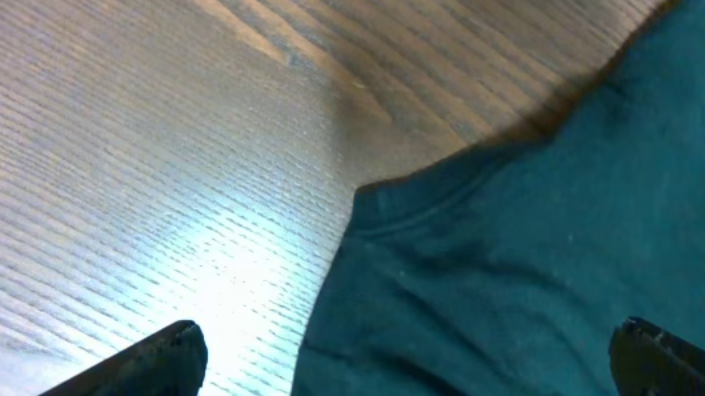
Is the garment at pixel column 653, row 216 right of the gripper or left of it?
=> It's right for the garment at pixel column 653, row 216.
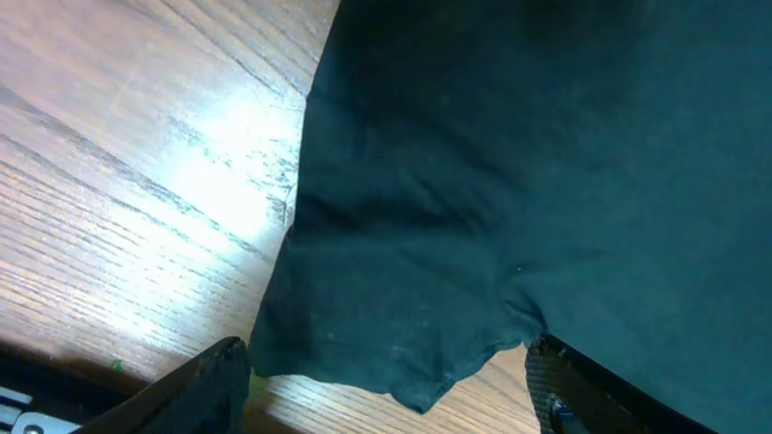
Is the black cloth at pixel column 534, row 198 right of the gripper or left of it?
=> It's right for the black cloth at pixel column 534, row 198.
